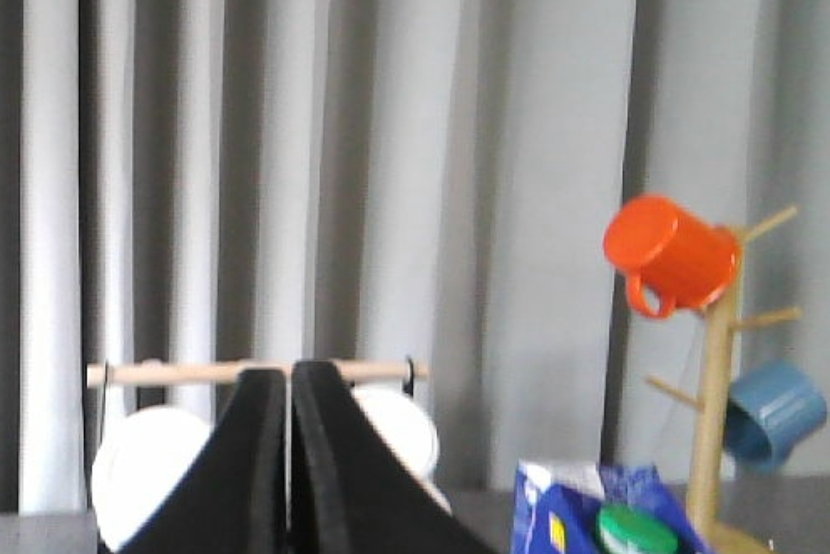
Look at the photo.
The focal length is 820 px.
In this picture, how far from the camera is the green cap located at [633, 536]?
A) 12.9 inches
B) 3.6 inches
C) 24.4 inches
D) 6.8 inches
A
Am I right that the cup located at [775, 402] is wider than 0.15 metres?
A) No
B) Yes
A
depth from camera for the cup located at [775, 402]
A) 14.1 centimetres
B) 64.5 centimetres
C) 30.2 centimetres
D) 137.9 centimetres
B
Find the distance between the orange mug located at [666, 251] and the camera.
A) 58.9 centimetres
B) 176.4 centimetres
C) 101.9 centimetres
A
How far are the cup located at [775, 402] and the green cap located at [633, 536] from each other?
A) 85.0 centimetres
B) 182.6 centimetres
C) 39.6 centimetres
C
